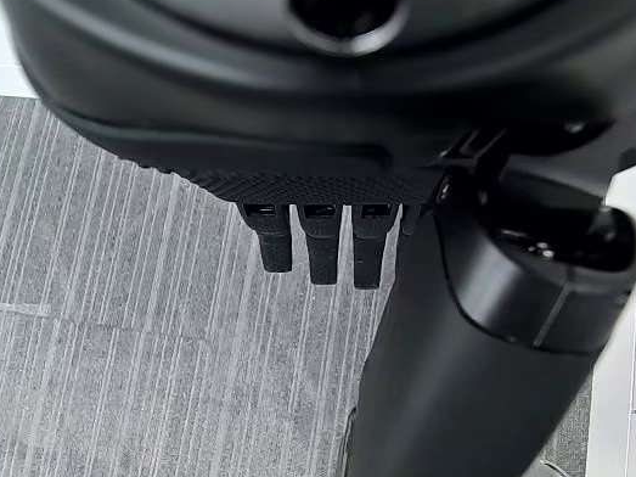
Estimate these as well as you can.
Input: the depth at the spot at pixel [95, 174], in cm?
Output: approximately 70.0 centimeters
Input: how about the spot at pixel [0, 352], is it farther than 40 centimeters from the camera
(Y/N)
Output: Y
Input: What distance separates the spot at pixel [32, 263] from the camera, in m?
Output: approximately 0.681 meters
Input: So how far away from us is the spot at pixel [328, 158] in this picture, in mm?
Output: approximately 62 millimeters
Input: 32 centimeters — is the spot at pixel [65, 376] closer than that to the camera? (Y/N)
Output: N
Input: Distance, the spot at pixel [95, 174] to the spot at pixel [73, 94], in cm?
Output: approximately 73.8 centimeters
